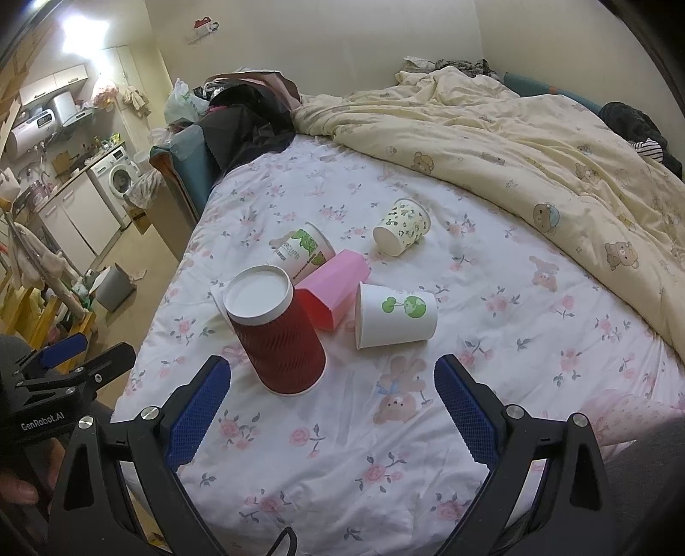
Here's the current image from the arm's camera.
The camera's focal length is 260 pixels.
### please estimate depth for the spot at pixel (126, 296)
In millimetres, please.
1250 mm.

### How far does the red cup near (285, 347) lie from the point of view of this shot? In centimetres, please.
21.6 cm.

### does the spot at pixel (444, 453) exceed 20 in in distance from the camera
No.

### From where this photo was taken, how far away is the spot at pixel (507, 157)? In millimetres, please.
410 mm.

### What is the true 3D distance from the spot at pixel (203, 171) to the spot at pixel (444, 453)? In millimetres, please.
773 mm.

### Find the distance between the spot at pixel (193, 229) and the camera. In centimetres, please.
65.8 cm.

